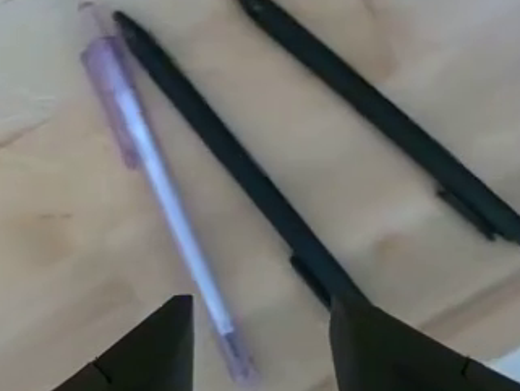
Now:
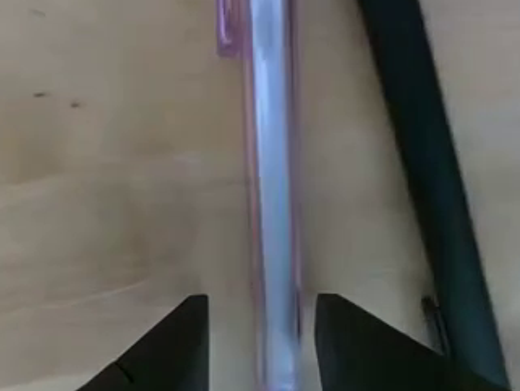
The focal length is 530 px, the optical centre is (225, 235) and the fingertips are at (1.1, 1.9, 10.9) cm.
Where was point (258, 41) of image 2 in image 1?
[144, 155]
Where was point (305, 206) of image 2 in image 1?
[201, 229]
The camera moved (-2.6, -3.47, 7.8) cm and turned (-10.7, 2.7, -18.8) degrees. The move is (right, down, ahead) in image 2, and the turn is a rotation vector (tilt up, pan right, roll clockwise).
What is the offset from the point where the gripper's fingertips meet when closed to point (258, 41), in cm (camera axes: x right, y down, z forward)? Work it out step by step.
Match in image 1: (144, 155)
Lens distortion: small
Without the rotation = (144, 155) rotated by (10.7, -2.7, 18.8) degrees = (163, 22)
Parallax in x = 163 - 258 = -95 px
Pixels from centre = 163 - 225 = -62 px
Depth = (focal length * move right - pixels from centre * move ahead) / parallax = (530 * (-2.6) - (-62) * 7.8) / (-95) = (-1378 - (-483.6)) / (-95) = -894.4 / (-95) = 9.4 cm
Right of the camera = (x - centre x) * depth / focal length = (258 - 225) * 9.4 / 530 = 0.6 cm
Down from the camera = (y - centre y) * depth / focal length = (41 - 235) * 9.4 / 530 = -3.4 cm
From the fingertips = (right, down, depth) - fingertips = (0.6, -3.4, 9.4) - (1.1, 1.9, 10.9) = (-0.5, -5.3, -1.5) cm
Between the fingers? no
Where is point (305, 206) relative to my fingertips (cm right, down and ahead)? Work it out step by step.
Match in image 1: (201, 229)
Lens distortion: small
Without the rotation = (201, 229) rotated by (10.7, -2.7, 18.8) degrees = (195, 118)
Parallax in x = 195 - 305 = -110 px
Pixels from centre = 195 - 225 = -30 px
Depth = (focal length * move right - pixels from centre * move ahead) / parallax = (530 * (-2.6) - (-30) * 7.8) / (-110) = (-1378 - (-234)) / (-110) = -1144 / (-110) = 10.4 cm
Right of the camera = (x - centre x) * depth / focal length = (305 - 225) * 10.4 / 530 = 1.6 cm
Down from the camera = (y - centre y) * depth / focal length = (206 - 235) * 10.4 / 530 = -0.6 cm
From the fingertips = (right, down, depth) - fingertips = (1.6, -0.6, 10.4) - (1.1, 1.9, 10.9) = (0.5, -2.5, -0.5) cm
Between the fingers? no
